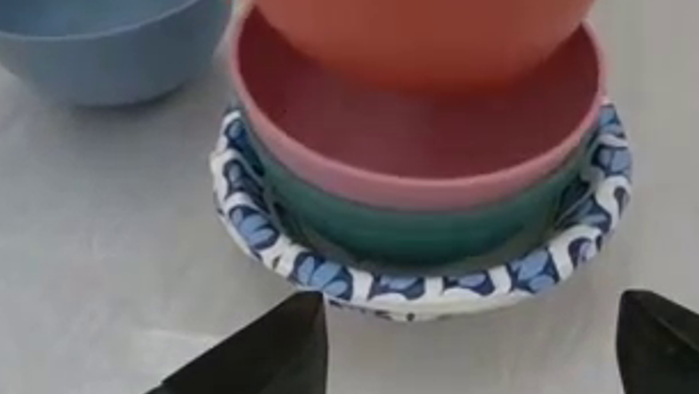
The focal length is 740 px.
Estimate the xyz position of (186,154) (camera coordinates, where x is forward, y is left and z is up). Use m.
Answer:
(0.414, 0.088, 0.023)

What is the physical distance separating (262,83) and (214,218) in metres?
0.10

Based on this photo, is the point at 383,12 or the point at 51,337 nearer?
the point at 383,12

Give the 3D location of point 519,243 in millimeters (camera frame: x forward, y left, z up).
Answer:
(291, -68, -19)

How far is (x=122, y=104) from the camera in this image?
424mm

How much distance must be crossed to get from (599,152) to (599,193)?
0.03 metres

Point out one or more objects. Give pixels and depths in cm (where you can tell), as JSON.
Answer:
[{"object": "green bowl", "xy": [411, 237], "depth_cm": 27.4}, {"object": "pink bowl", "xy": [420, 117]}]

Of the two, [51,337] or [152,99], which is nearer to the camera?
[51,337]

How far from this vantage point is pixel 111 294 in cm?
35.0

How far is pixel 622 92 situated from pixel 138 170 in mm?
276

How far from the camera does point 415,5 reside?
0.722 feet

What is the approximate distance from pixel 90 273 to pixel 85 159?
0.08 metres

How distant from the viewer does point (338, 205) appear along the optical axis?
273 mm

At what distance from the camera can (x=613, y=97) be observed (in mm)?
420

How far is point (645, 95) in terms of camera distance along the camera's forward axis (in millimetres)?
420

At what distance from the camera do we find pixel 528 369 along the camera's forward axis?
0.30 meters

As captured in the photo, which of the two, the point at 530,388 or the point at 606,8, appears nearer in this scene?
the point at 530,388

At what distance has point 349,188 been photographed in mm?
261
